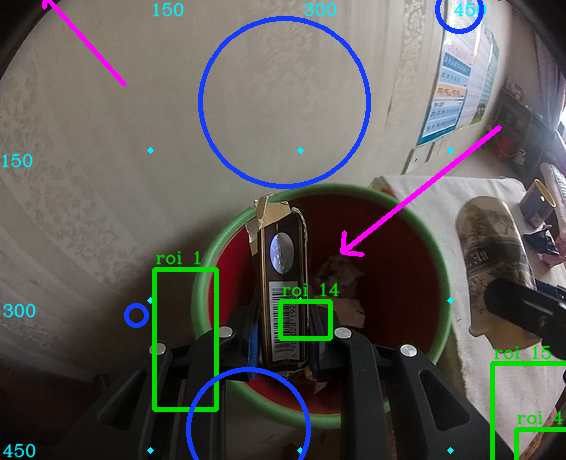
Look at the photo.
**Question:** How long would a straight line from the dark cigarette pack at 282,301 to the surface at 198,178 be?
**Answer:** 175 mm

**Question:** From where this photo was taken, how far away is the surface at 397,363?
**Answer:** 60 mm

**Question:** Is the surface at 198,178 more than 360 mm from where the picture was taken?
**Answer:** No

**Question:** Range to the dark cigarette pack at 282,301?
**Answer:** 88 mm

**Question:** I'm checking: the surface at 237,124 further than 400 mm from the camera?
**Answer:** No

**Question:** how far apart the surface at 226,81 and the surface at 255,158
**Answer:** 99 mm

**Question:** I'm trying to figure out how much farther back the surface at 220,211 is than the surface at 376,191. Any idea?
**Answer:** 38 mm

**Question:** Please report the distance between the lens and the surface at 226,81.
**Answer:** 151 mm

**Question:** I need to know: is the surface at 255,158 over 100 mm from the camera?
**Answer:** Yes

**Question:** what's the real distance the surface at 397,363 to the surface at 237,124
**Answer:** 222 mm

